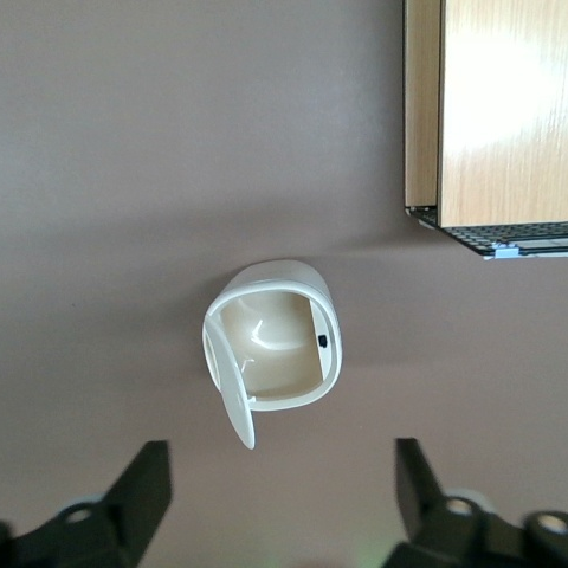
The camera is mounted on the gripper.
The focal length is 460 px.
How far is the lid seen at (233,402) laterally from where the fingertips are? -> left 6.9 cm
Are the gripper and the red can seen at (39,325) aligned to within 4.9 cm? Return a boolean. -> The camera can't see the red can from here.
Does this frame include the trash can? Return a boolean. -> true
